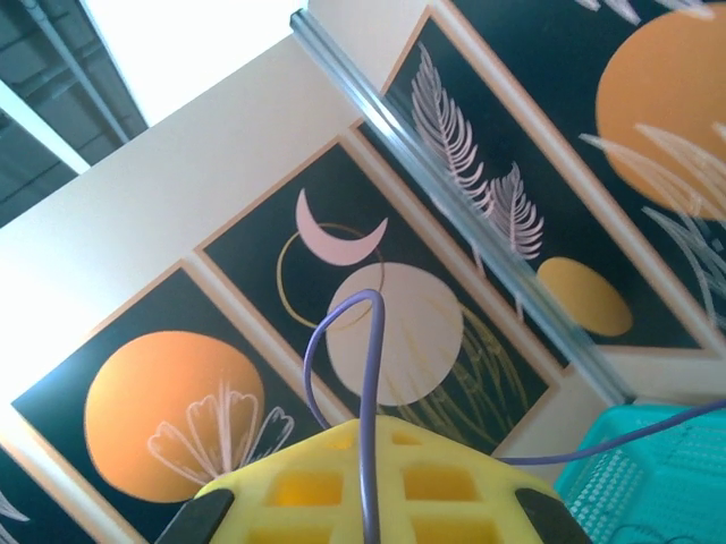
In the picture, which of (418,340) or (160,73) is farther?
(160,73)

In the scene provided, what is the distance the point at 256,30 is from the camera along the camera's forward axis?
0.988 meters

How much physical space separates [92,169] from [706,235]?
854 mm

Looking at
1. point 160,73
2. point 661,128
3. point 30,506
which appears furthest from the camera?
point 160,73

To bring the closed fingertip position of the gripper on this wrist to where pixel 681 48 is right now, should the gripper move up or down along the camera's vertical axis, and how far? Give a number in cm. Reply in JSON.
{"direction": "up", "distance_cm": 24.2}

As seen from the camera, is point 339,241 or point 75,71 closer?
point 339,241

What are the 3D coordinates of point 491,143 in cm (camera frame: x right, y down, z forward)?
(19.6, -20.2, 67.7)

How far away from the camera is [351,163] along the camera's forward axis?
0.813 m

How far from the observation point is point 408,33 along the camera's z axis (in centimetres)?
64.6

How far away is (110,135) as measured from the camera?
9.872 ft

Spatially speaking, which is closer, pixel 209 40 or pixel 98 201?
pixel 98 201

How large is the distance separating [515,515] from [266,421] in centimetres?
72.3

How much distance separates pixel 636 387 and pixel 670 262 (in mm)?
364

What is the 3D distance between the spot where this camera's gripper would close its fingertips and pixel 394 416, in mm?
720

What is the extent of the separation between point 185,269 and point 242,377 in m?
0.199

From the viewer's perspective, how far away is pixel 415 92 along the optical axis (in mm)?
728

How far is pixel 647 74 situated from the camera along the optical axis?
439mm

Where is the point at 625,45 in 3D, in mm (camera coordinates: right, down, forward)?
(259, -227, 436)

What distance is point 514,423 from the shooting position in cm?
83.0

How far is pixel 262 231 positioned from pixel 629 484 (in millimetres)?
691

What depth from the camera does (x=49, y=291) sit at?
26.31 inches

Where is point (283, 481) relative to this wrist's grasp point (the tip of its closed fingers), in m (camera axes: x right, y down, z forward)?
(-0.015, -0.002, -0.023)

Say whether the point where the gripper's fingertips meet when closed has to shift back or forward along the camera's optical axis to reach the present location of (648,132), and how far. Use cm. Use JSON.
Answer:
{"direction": "forward", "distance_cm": 38.6}

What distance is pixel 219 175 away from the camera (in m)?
0.752

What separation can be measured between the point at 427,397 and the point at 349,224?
337 mm

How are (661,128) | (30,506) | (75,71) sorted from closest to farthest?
(661,128)
(30,506)
(75,71)

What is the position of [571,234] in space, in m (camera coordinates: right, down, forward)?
(0.320, -0.066, 0.685)
